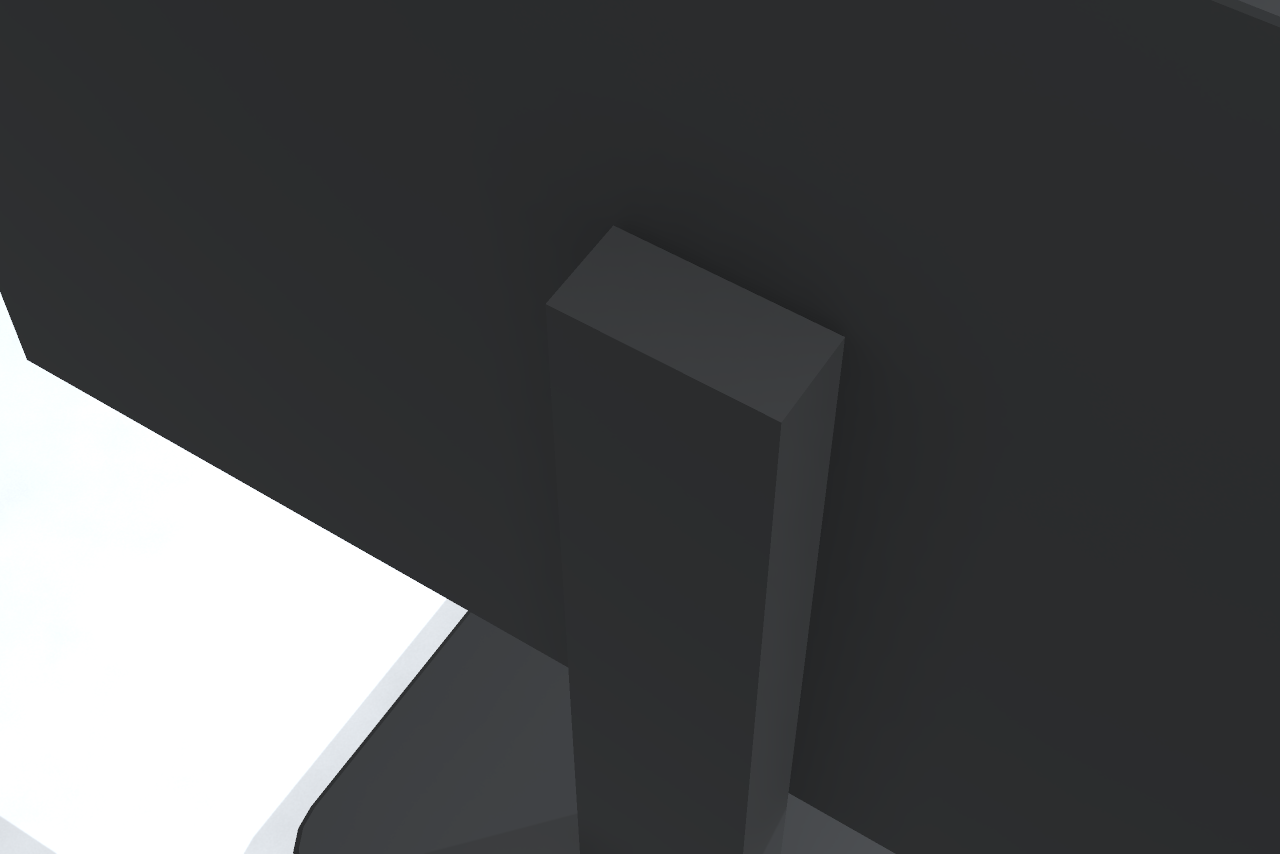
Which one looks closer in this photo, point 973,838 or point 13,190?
point 973,838

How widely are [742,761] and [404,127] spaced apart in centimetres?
18.1

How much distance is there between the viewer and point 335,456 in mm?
589

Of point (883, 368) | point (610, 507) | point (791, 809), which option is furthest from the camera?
point (791, 809)

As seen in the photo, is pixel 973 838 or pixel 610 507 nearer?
pixel 610 507

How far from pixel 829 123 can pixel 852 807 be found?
250 millimetres

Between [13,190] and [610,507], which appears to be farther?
[13,190]

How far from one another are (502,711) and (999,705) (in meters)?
0.226

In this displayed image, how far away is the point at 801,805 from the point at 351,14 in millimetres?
317

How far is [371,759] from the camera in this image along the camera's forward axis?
65.5cm

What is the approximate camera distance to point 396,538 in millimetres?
606

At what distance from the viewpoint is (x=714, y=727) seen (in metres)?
0.511

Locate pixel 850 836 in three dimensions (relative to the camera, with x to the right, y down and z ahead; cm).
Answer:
(6.5, 12.7, 63.9)

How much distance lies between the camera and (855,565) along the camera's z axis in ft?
1.550

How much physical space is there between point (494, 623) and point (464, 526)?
4.7 centimetres

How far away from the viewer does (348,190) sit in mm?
481

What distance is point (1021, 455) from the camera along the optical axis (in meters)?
0.408

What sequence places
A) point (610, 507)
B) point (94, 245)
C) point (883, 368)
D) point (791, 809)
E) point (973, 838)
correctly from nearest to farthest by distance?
1. point (883, 368)
2. point (610, 507)
3. point (973, 838)
4. point (94, 245)
5. point (791, 809)

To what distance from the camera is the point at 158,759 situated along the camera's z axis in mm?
666

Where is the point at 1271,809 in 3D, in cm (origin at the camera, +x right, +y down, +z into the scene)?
(13.7, 8.3, 44.7)

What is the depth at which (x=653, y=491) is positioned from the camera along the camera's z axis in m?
0.445

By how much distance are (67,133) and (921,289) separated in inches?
10.17

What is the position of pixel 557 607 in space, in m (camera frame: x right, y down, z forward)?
(-0.023, 0.050, 0.577)
